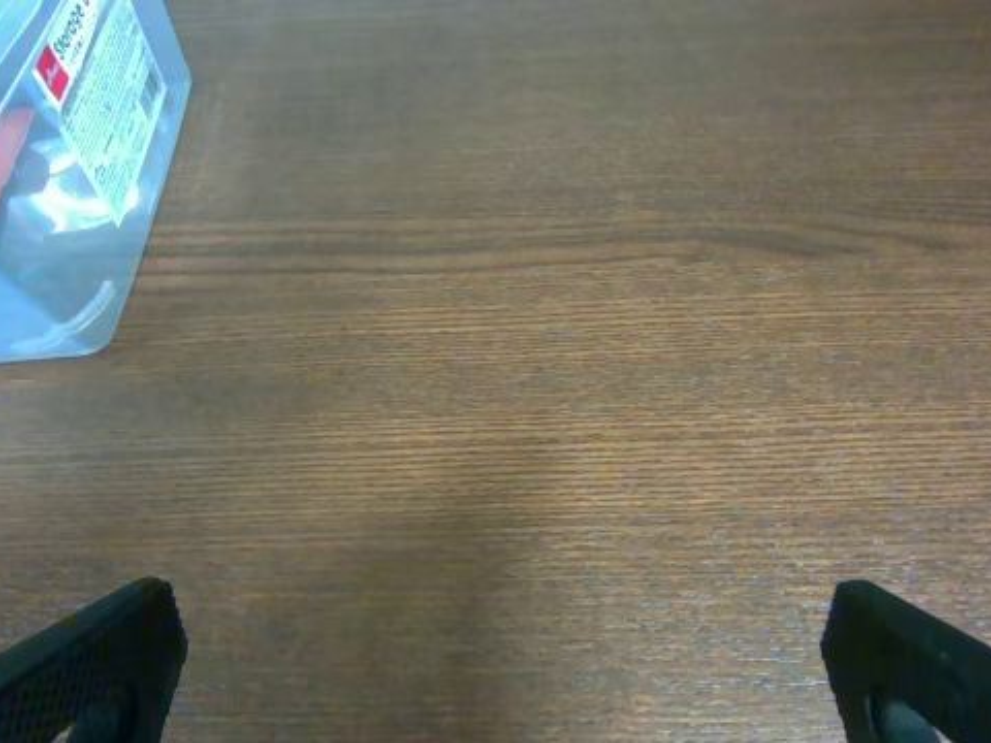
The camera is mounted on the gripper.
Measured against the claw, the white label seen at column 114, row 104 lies left.
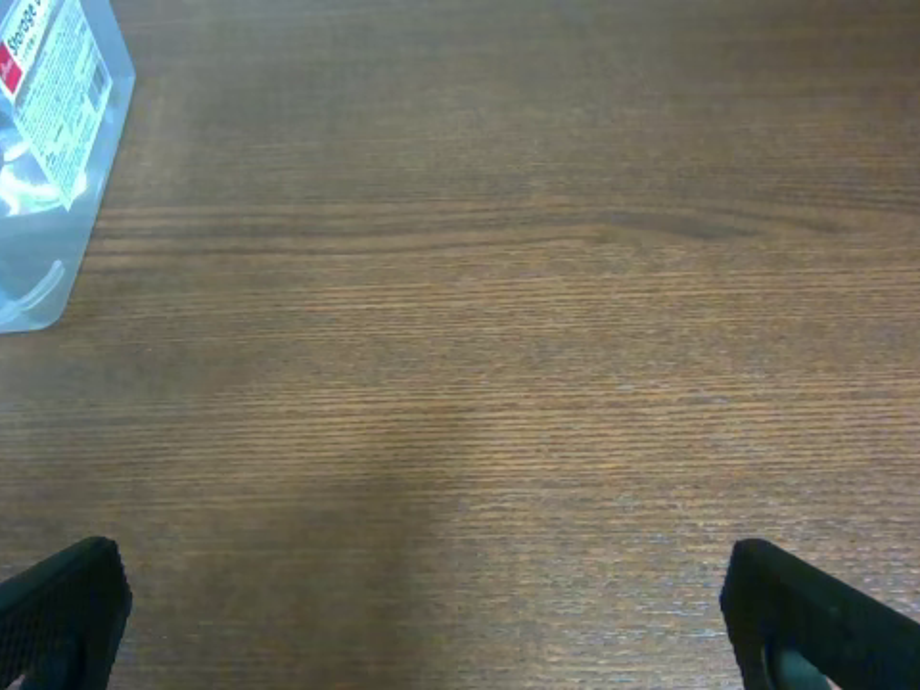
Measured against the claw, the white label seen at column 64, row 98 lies left.
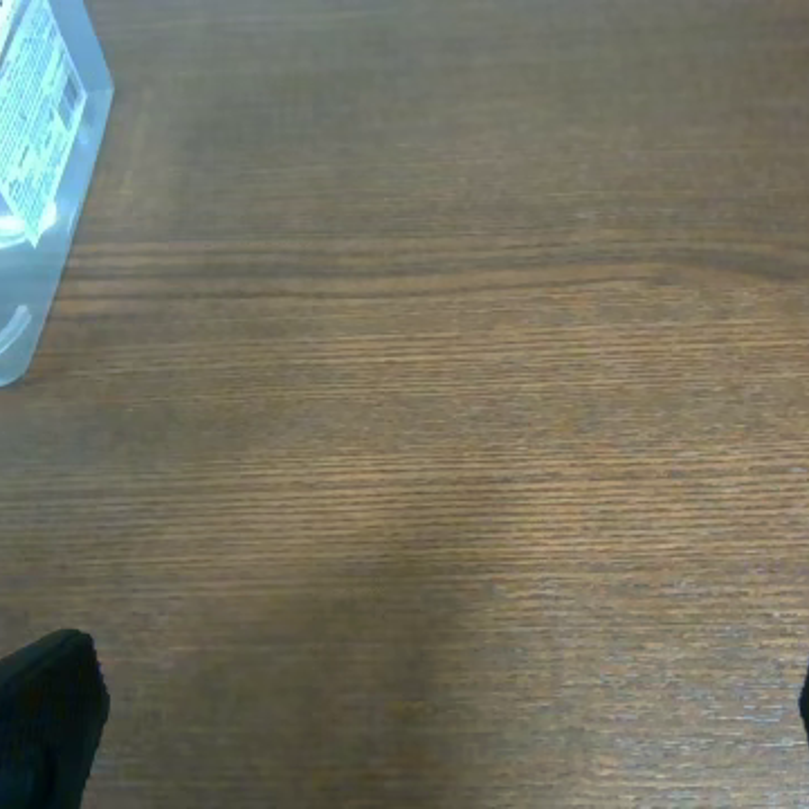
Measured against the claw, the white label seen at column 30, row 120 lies left.
